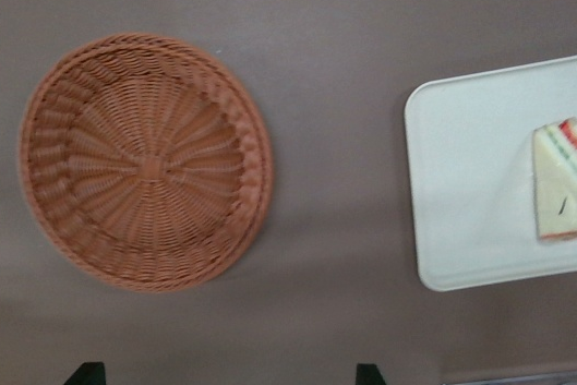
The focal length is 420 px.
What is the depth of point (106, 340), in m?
0.60
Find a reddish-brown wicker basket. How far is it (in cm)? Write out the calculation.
Location: (147, 161)
Edges: (146, 35), (146, 290)
Span in pixels = 290 - 35 = 255 px
Physical span ≈ 29.0 cm
Distance from the camera = focal length * physical span / span in pixels = 420 * 29.0 / 255 = 47.8 cm
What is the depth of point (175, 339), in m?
0.60
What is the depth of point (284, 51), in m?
0.50
